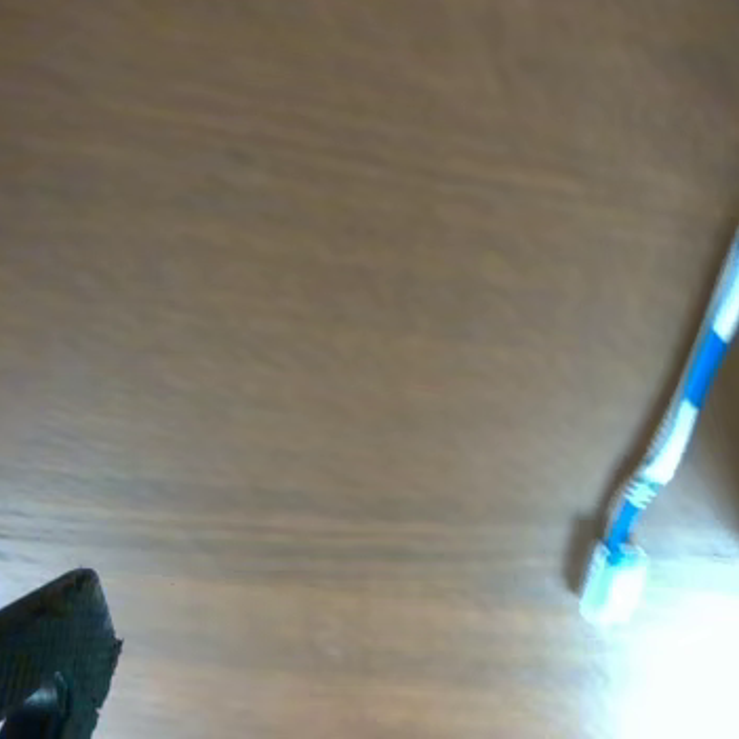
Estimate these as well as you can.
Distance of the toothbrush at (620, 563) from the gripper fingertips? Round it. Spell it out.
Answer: nine inches
